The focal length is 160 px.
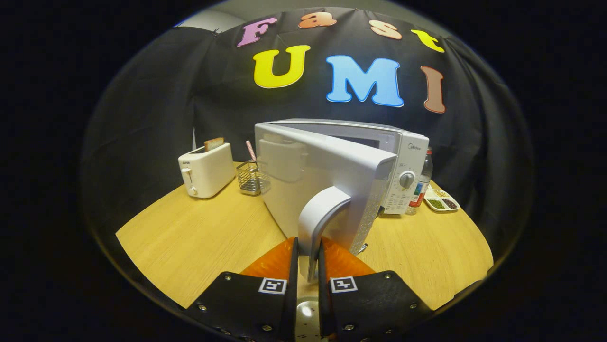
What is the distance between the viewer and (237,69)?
1.987ft

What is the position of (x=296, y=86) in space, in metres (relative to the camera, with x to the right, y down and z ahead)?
(-0.054, -0.491, 0.615)

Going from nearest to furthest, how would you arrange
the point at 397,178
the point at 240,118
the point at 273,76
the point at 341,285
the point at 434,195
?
1. the point at 341,285
2. the point at 397,178
3. the point at 434,195
4. the point at 273,76
5. the point at 240,118

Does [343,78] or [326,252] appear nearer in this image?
[326,252]

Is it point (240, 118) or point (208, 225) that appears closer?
point (208, 225)

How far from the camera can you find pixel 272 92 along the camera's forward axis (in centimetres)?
64.8

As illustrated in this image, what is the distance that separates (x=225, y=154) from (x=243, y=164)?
0.095m

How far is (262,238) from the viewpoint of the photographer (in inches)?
12.15

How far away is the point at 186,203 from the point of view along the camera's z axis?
16.39 inches

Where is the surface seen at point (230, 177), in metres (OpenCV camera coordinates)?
(-0.319, 0.003, 0.587)

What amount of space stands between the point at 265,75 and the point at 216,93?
334 millimetres

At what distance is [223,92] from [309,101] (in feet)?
1.707

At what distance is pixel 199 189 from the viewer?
1.384ft

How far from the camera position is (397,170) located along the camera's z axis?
307 mm

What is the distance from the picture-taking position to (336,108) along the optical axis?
2.043 ft

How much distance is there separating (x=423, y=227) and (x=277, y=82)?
88.4 centimetres

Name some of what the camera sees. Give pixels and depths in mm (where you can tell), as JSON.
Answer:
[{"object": "wire basket", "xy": [250, 178]}, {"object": "curved door handle", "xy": [318, 216], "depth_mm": 106}, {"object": "table", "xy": [189, 237], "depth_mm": 275}, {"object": "toaster", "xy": [206, 171], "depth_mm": 416}, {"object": "microwave door", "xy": [317, 176]}, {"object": "bottle", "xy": [422, 183], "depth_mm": 330}]

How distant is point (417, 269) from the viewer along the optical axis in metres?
0.194
